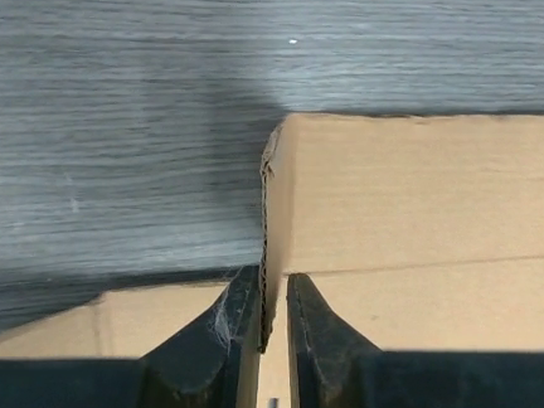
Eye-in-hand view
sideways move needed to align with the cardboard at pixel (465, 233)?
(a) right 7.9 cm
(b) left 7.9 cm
a
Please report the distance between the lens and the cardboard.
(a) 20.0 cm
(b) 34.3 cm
a
